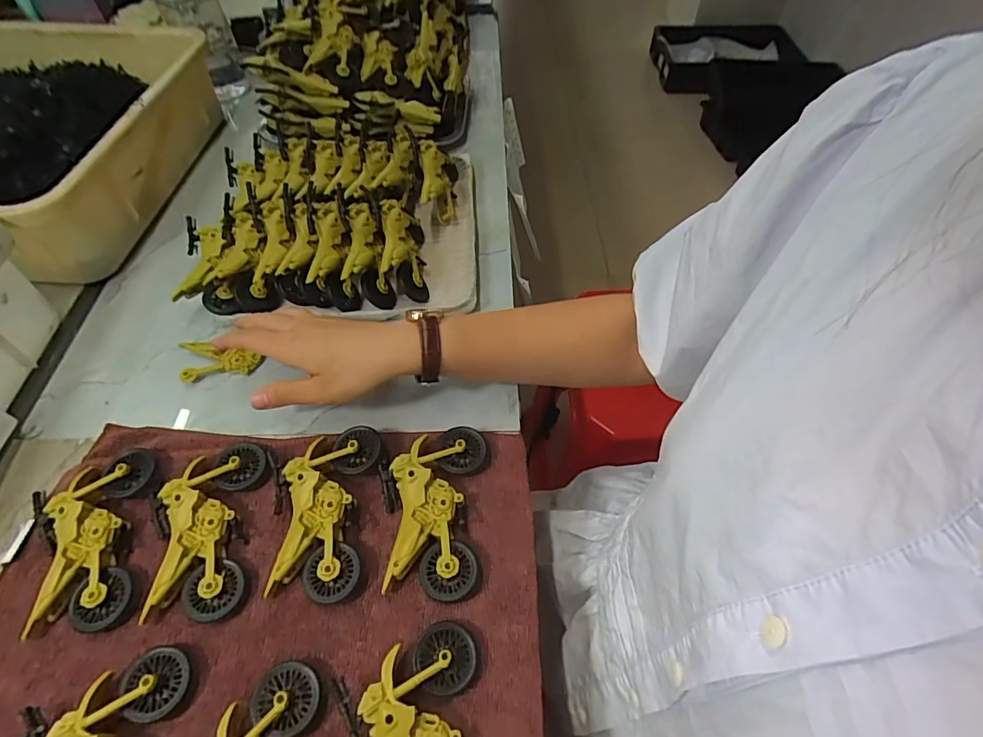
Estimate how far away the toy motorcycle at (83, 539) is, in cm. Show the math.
Edges: (127, 462), (22, 639)
Actual span ≈ 13.7 cm
Span in pixels = √((127 − 22)² + (639 − 462)²) = 206 px
Focal length ≈ 510 px
Depth = focal length × actual span / span in pixels = 510 × 13.7 / 206 = 33.9 cm
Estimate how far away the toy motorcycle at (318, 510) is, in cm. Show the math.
Edges: (350, 439), (332, 603)
Actual span ≈ 11.2 cm
Span in pixels = √((350 − 332)² + (603 − 439)²) = 165 px
Depth = focal length × actual span / span in pixels = 510 × 11.2 / 165 = 34.6 cm
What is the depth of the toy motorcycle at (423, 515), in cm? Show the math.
Edges: (464, 440), (382, 594)
Actual span ≈ 12.0 cm
Span in pixels = √((464 − 382)² + (594 − 440)²) = 174 px
Depth = focal length × actual span / span in pixels = 510 × 12.0 / 174 = 35.2 cm
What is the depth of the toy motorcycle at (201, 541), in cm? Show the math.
Edges: (197, 457), (199, 620)
Actual span ≈ 11.1 cm
Span in pixels = √((199 − 197)² + (620 − 457)²) = 163 px
Depth = focal length × actual span / span in pixels = 510 × 11.1 / 163 = 34.7 cm
